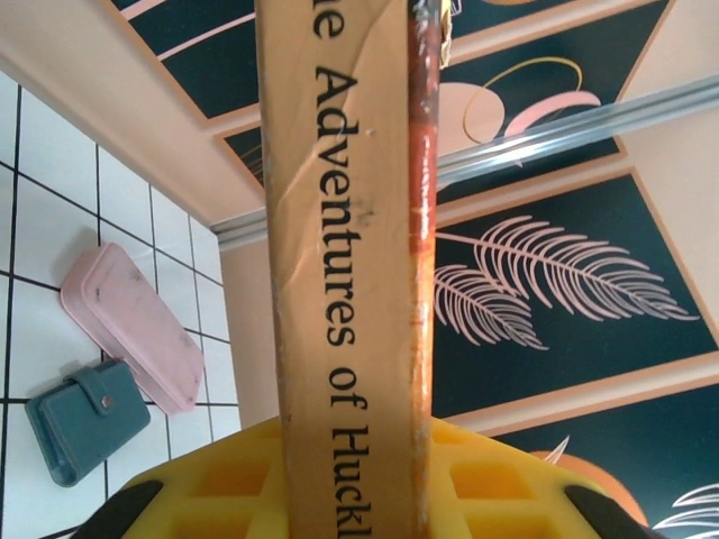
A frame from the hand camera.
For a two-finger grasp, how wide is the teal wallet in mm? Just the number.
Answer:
103
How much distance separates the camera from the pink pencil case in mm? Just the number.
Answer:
443
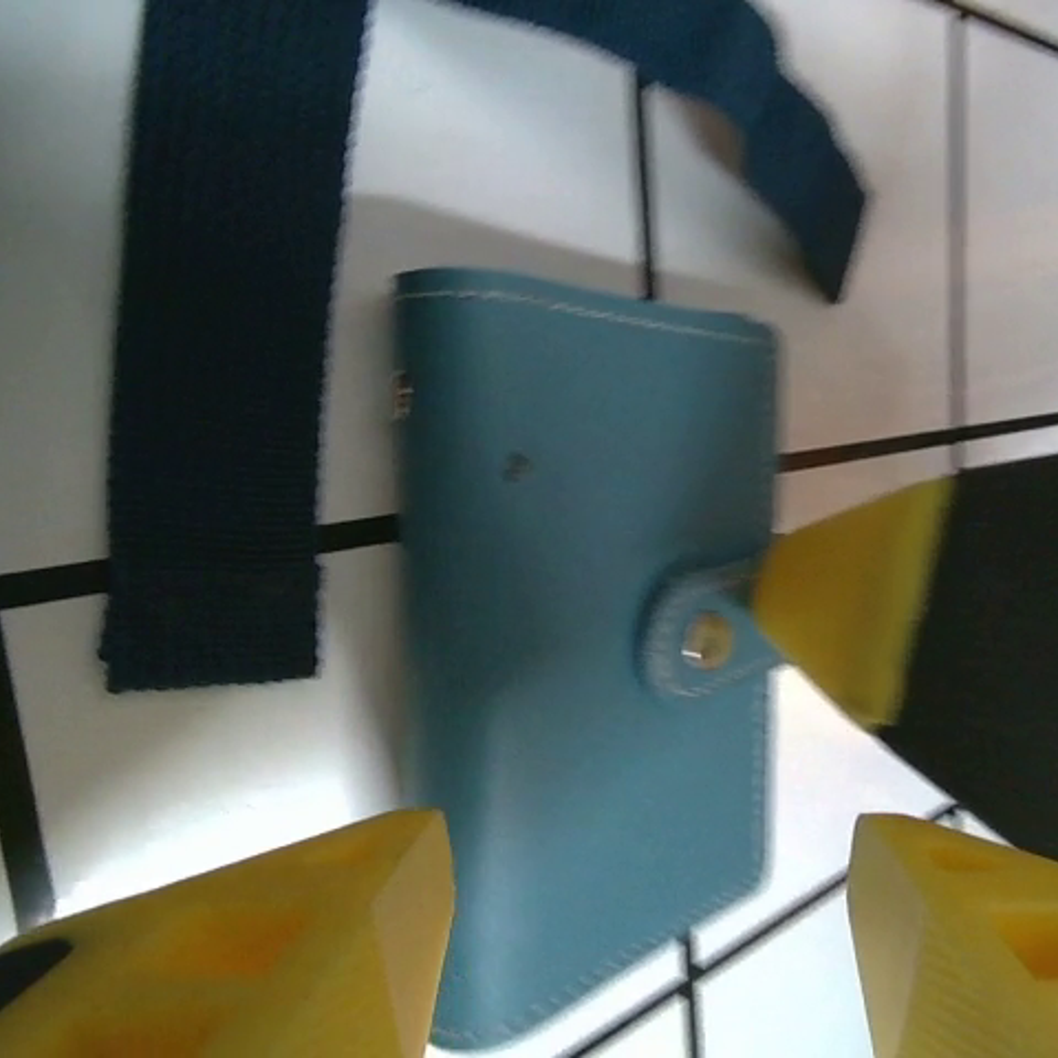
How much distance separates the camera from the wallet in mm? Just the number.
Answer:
128
